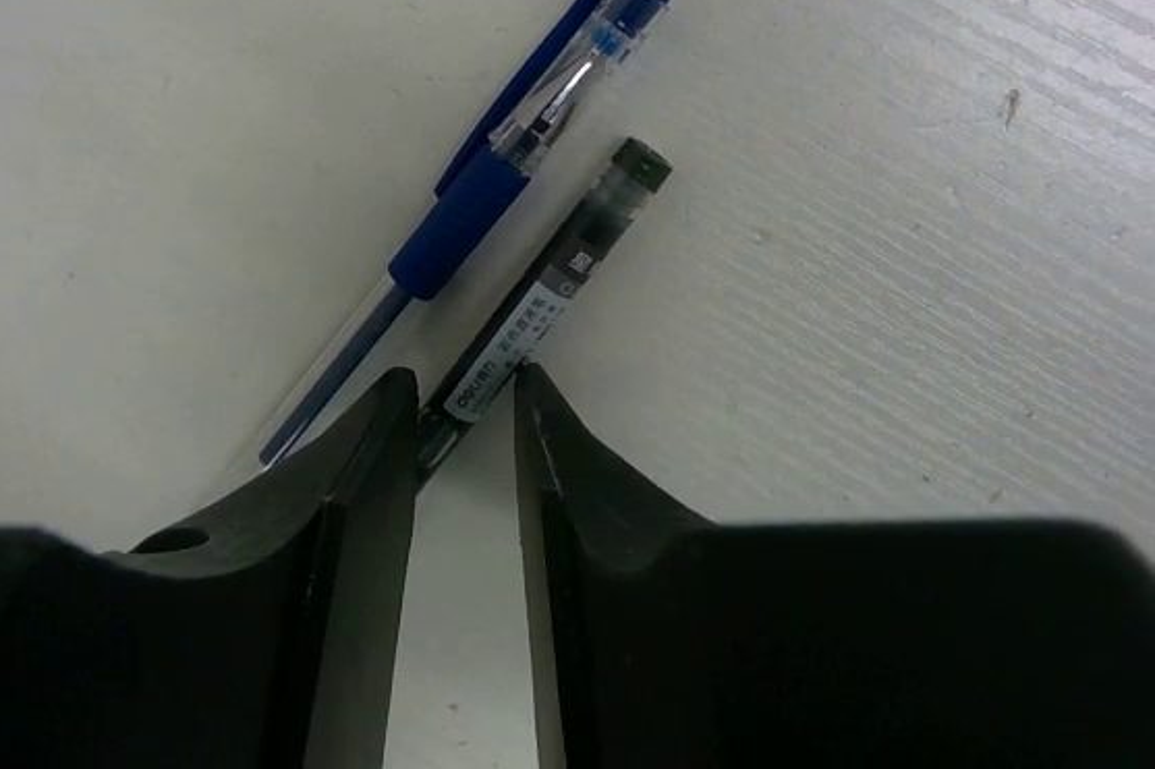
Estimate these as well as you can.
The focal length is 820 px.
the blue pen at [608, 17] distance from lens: 13.2 cm
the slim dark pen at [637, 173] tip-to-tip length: 6.9 cm
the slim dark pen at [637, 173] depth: 13.6 cm
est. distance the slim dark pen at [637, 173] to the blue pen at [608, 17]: 2.5 cm
